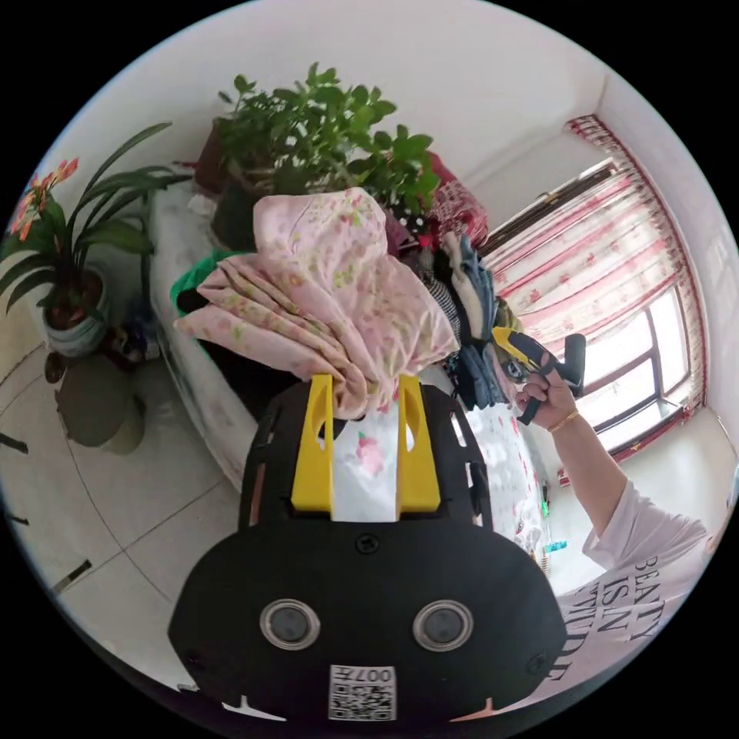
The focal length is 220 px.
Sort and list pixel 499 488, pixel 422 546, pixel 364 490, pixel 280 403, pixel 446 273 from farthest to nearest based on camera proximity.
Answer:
pixel 499 488 → pixel 446 273 → pixel 364 490 → pixel 280 403 → pixel 422 546

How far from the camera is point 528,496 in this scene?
118.0 centimetres

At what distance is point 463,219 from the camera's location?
764 millimetres

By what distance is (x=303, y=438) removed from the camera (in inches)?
3.14

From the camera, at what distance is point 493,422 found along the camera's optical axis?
1055 millimetres

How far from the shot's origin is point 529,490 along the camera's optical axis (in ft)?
4.116

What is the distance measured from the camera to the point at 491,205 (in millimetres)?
1191

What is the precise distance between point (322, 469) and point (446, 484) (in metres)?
0.043

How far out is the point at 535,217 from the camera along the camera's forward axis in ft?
3.066

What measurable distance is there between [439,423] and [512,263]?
1886mm

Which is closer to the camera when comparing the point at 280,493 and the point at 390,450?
the point at 280,493

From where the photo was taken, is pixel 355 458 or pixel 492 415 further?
pixel 492 415

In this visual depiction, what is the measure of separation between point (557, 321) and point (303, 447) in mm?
2148

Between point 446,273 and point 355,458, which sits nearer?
point 355,458

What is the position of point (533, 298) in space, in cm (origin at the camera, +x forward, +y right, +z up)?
(141.5, 134.0, 63.1)

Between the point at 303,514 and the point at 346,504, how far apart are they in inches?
9.44

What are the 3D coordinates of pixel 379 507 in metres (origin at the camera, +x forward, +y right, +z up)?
(0.298, 0.013, -0.204)

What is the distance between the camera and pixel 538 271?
4.221 ft

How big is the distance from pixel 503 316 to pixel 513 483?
91.5 centimetres

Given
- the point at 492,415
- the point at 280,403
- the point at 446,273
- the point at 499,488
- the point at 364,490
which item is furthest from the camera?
the point at 492,415

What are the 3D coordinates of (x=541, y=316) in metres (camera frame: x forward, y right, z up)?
(1.458, 1.446, 0.494)

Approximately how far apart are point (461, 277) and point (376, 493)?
57.5 centimetres

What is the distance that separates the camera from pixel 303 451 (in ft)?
0.246
